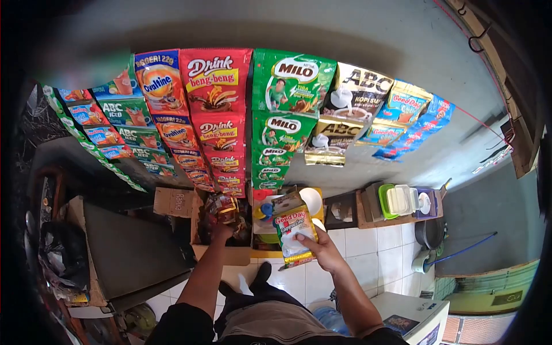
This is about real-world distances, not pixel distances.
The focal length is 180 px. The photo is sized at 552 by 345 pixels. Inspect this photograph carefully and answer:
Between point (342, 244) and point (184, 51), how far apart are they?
5.681 ft

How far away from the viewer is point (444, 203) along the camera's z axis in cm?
147.8

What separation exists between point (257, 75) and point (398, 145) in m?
0.321

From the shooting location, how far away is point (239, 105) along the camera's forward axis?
0.237 metres

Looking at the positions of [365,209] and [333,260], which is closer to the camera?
[333,260]

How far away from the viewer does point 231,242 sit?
0.698m

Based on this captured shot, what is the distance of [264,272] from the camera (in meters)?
1.288

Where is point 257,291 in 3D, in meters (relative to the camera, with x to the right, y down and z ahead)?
(-0.163, 0.807, 1.062)

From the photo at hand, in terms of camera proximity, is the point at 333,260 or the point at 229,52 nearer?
the point at 229,52

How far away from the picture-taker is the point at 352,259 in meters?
1.482

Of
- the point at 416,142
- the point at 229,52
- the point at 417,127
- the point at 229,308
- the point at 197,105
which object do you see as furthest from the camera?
the point at 229,308

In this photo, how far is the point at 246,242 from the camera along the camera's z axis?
0.748 m

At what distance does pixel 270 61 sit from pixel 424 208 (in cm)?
168.5

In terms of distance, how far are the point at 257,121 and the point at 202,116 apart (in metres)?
0.089

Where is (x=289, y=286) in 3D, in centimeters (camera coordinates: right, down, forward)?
(7.9, 95.4, 134.7)

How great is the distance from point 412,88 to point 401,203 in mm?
908

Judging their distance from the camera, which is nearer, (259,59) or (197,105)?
(259,59)

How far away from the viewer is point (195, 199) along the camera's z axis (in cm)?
62.8

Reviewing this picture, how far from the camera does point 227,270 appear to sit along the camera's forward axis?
1.356 m

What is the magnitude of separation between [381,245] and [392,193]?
0.994m

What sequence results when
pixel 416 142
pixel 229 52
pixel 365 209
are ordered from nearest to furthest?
pixel 229 52 < pixel 416 142 < pixel 365 209

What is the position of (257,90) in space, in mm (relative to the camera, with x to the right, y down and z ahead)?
(-28, -108, 198)

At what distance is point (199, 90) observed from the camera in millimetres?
194
